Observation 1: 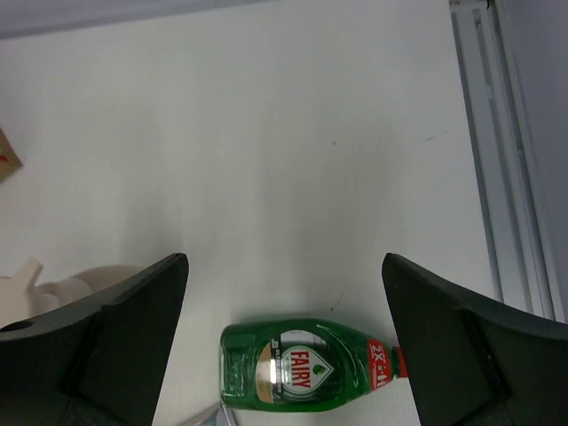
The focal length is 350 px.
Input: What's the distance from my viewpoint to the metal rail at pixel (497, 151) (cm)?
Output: 41.3 centimeters
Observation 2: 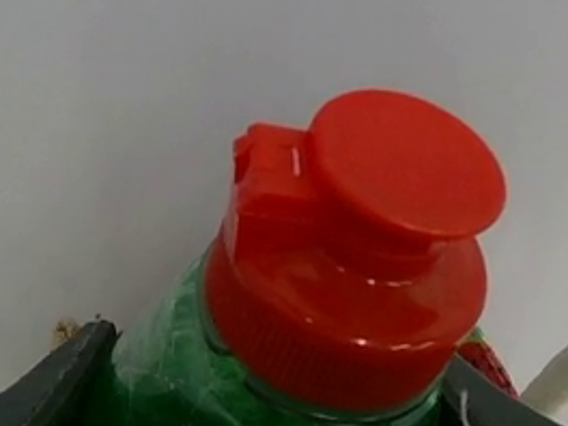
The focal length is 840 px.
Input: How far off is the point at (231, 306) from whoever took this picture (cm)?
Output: 8.8 centimeters
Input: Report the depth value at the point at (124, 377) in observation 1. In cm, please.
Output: 9.5 centimeters
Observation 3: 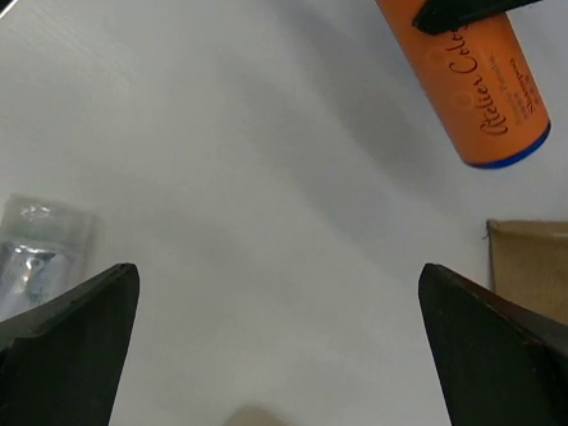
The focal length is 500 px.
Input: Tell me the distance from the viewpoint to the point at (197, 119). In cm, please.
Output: 36.7 centimeters
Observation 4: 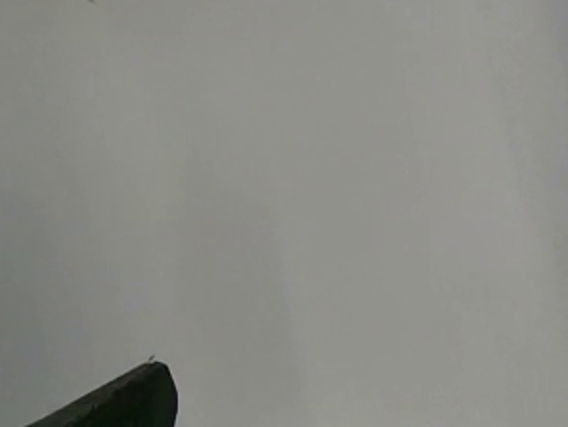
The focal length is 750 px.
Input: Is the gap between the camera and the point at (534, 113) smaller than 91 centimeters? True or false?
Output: true
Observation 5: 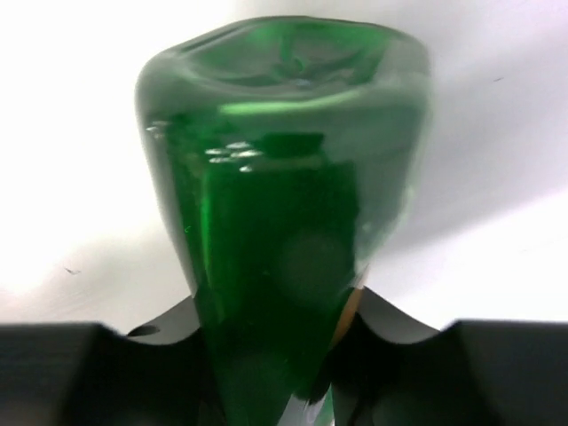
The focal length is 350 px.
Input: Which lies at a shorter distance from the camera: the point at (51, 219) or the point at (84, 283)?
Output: the point at (51, 219)
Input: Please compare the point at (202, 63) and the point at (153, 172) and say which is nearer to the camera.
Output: the point at (202, 63)
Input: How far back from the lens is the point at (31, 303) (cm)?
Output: 17.5 centimeters
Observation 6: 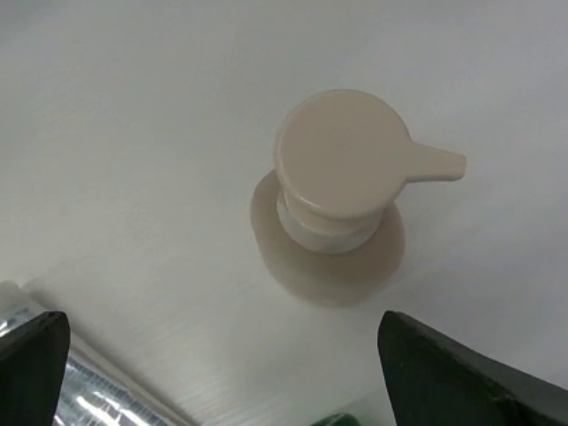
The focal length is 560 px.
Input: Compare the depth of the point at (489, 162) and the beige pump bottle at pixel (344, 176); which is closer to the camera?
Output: the beige pump bottle at pixel (344, 176)
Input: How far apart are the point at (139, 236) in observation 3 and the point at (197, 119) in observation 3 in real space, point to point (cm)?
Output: 9.4 centimeters
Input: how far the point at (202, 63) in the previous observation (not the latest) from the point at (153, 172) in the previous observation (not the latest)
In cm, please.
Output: 4.7 centimeters
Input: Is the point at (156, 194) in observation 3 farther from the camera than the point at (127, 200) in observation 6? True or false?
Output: false
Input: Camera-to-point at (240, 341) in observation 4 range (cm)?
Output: 34.3 centimeters
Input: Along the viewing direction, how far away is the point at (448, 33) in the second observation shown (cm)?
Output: 23.6 centimeters
